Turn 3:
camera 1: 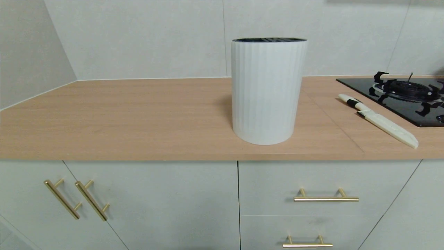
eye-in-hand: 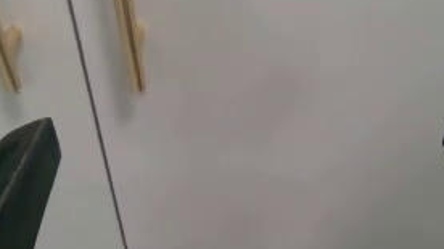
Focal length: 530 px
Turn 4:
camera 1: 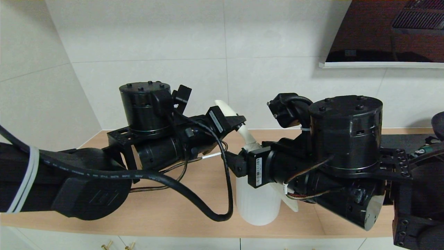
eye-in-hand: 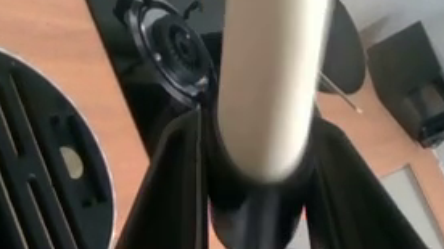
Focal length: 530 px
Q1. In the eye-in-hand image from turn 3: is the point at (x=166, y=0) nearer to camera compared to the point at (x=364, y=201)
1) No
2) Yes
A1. 2

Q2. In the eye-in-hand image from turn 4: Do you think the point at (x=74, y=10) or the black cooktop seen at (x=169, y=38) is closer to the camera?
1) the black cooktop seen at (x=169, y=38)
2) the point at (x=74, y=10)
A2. 2

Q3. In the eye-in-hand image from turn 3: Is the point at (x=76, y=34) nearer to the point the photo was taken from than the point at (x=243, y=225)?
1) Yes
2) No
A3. 1

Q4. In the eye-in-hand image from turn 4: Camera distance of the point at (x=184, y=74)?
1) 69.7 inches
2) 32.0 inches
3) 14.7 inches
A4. 2

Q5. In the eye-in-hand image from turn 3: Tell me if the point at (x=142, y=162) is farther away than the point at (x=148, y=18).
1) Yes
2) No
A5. 1

